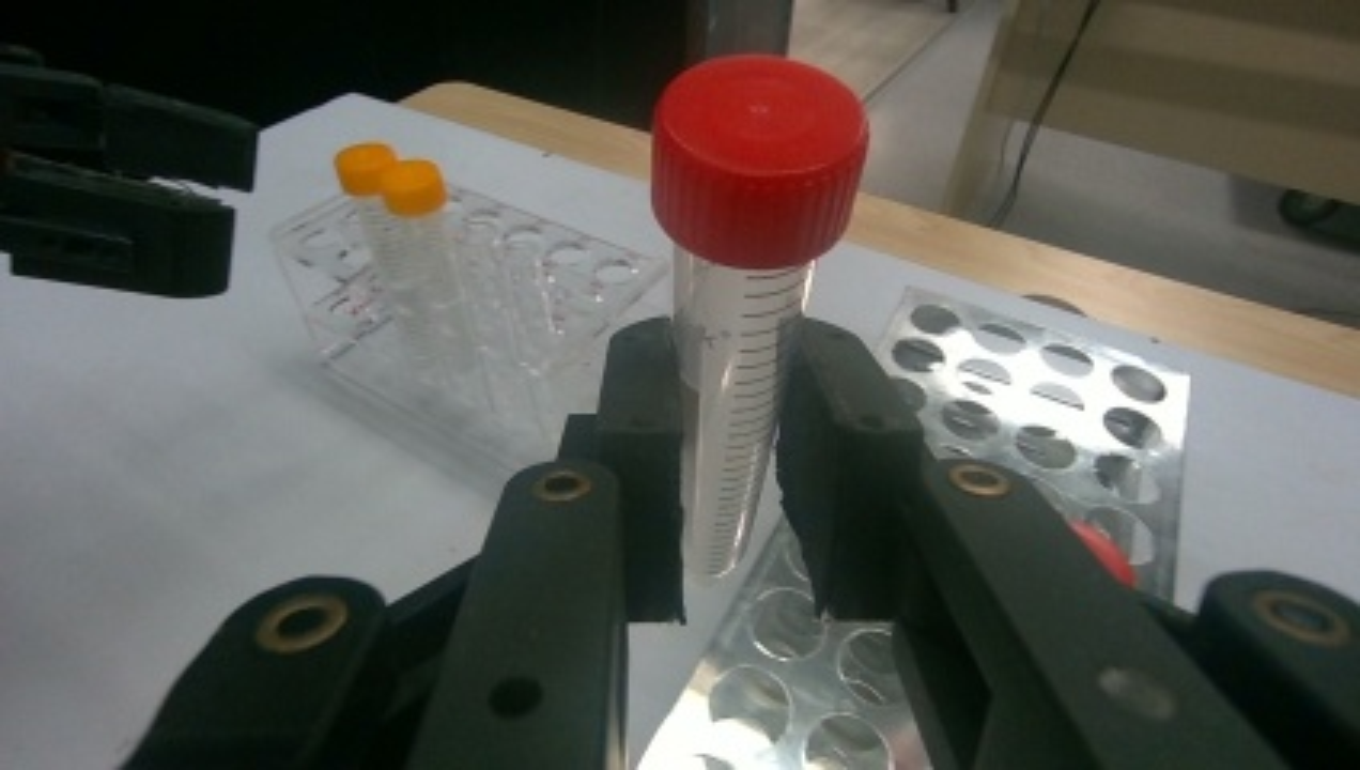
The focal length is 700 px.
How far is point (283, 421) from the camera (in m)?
0.316
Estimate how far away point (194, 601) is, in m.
0.253
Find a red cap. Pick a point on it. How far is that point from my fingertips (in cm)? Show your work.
Where the fingertips would meet: pixel (734, 425), depth ~ 11.2 cm
Red cap: pixel (758, 123), depth ~ 5.8 cm
Ahead = object depth - fingertip depth = 5.8 - 11.2 = -5.4 cm
Right of the fingertips ~ -0.2 cm
Down from the fingertips ~ -2.8 cm
Total distance = sqrt(ahead**2 + right**2 + down**2) = sqrt((-5.4)**2 + (-0.2)**2 + (-2.8)**2) = 6.1 cm
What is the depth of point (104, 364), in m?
0.340
